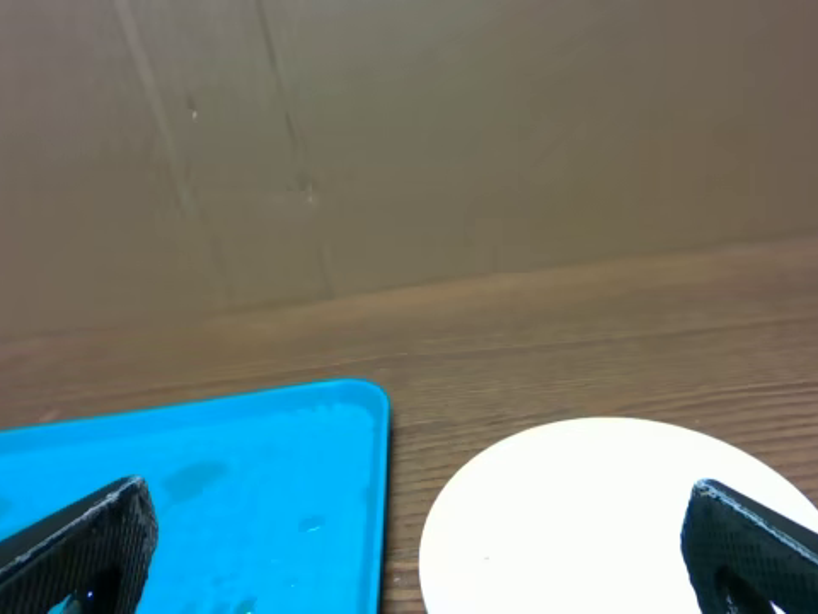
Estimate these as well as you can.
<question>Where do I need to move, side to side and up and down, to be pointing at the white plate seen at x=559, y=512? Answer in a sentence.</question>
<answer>The offset is 78 millimetres right and 157 millimetres down.</answer>
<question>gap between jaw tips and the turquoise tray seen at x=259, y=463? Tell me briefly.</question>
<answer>327 millimetres in a straight line.</answer>
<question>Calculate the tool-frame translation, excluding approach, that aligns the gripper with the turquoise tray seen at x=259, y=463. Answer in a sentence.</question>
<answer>The alignment correction needed for the turquoise tray seen at x=259, y=463 in the end effector's frame is 113 millimetres left and 194 millimetres down.</answer>
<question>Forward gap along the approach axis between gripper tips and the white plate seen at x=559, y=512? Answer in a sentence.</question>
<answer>It's 156 millimetres.</answer>
